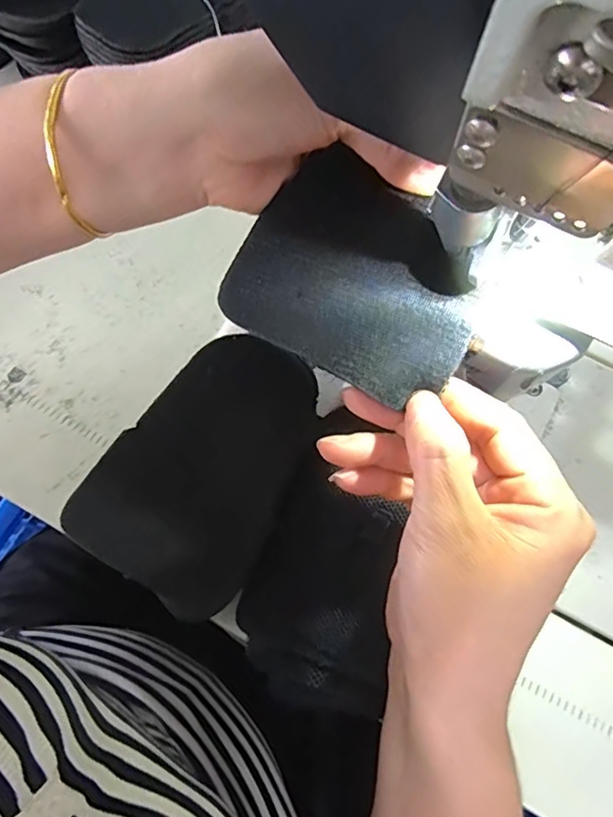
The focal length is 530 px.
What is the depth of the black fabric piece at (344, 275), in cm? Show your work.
Edges: (255, 220), (468, 344)
Real size ≈ 10.1 cm
Size in the image = √((468 - 255)² + (344 - 220)²) = 246 px
Depth = focal length × real size / size in the image = 530 × 10.1 / 246 = 21.8 cm
